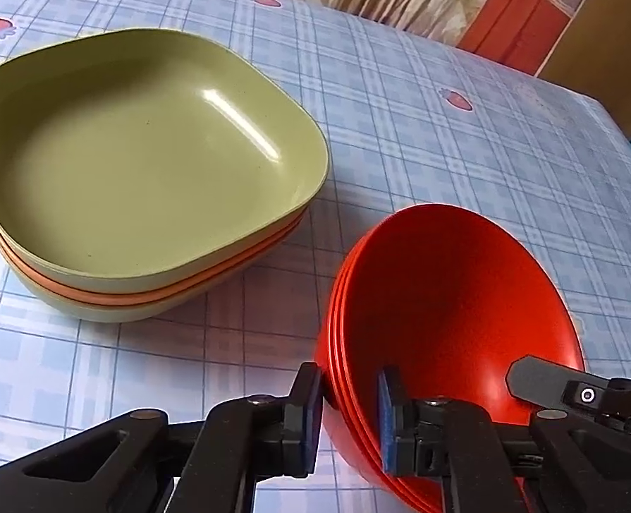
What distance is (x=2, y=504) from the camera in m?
0.059

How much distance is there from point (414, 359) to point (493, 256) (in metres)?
0.053

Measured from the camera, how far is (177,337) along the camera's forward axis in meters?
0.210

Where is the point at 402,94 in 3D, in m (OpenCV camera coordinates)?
(0.067, -0.126, 0.395)

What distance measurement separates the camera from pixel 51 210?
8.59 inches

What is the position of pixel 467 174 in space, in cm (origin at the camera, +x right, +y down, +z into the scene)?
(10.7, -5.8, 35.9)

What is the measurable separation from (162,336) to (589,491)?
177 mm

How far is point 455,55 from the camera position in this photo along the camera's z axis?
49.9 centimetres

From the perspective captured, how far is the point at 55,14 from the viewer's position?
0.306 metres

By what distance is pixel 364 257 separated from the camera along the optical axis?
7.00 inches

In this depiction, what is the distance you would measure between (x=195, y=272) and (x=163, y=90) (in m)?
0.141

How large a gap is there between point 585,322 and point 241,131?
245 millimetres

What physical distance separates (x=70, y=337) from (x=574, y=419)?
0.179 meters

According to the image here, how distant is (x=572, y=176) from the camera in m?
0.424

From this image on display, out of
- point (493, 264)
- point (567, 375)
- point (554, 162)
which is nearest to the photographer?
point (567, 375)

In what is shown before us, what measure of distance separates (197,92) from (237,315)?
129 millimetres

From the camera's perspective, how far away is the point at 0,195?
20.1cm

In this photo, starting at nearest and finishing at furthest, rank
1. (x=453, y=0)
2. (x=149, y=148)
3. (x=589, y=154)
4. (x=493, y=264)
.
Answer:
1. (x=493, y=264)
2. (x=149, y=148)
3. (x=589, y=154)
4. (x=453, y=0)

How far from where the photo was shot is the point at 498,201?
0.355m

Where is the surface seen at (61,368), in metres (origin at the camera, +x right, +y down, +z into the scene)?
(-0.098, 0.043, 0.183)

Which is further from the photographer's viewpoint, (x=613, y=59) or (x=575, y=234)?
(x=613, y=59)

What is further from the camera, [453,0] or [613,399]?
[453,0]

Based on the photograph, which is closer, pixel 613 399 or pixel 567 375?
pixel 613 399
